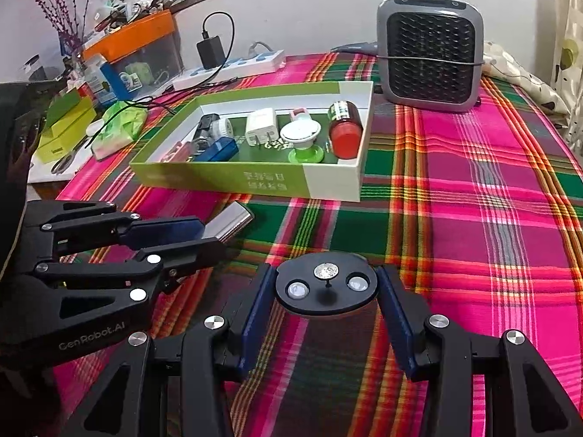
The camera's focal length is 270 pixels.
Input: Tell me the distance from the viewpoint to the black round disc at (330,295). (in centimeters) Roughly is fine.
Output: 10 centimeters
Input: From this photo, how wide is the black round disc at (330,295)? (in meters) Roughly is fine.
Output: 0.04 meters
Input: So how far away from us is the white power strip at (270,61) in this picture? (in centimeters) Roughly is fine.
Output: 43 centimeters
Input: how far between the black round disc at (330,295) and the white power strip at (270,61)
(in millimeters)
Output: 450 millimeters
